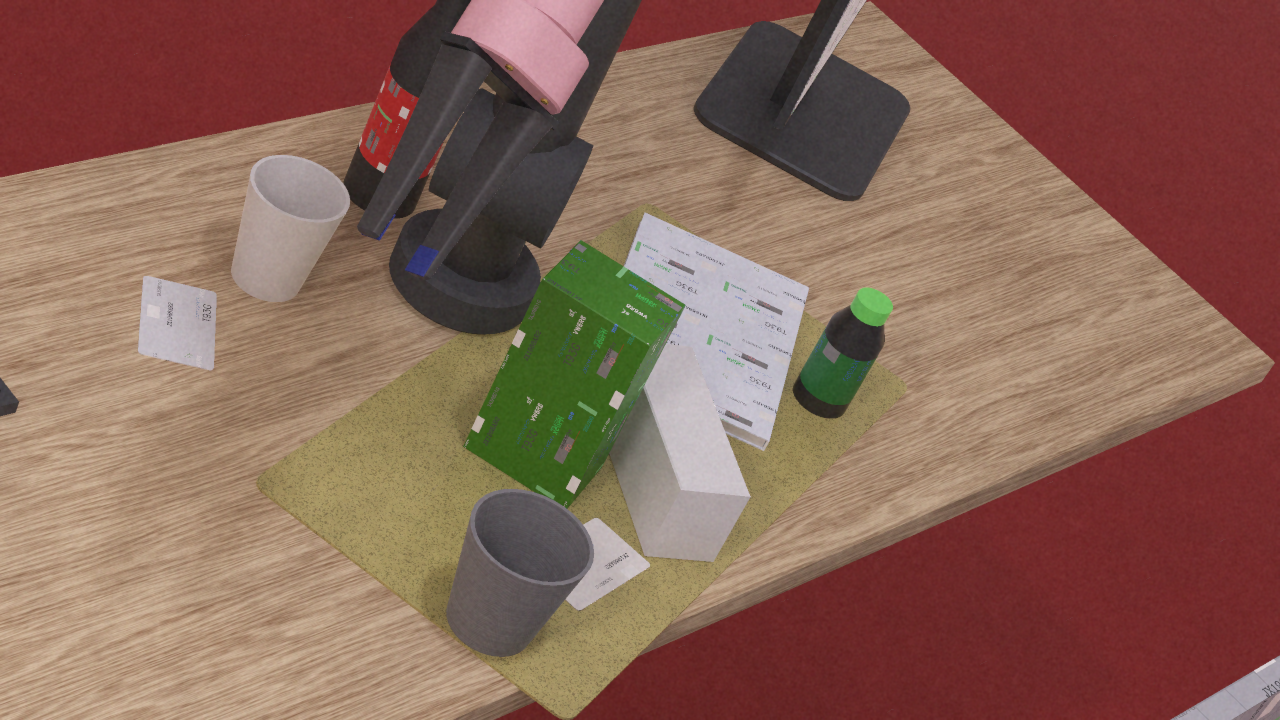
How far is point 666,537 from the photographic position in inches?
73.78

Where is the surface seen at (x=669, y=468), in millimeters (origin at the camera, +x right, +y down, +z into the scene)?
(21, 76, 1862)

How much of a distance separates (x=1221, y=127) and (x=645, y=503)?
2.644m

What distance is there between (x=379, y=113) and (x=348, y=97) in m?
1.419

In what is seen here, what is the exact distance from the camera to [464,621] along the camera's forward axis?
1.738 meters

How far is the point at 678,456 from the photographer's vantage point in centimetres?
186.8

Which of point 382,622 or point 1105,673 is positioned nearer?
point 382,622

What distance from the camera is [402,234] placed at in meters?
2.002

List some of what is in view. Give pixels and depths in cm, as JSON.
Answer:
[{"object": "box", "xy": [573, 374], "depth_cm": 182.8}, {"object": "block", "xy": [678, 464], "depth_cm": 186.1}]

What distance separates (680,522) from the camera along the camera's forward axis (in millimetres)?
1867

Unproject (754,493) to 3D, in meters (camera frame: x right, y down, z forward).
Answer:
(0.085, 0.100, 1.985)

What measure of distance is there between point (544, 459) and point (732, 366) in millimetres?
255

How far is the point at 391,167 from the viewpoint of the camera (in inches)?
57.90

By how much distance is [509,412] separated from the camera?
186.5 cm

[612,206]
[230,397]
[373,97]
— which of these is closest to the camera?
[230,397]

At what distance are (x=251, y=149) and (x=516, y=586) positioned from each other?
0.533 meters

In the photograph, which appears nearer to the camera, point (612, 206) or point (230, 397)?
point (230, 397)

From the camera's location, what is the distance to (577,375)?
1.827 meters
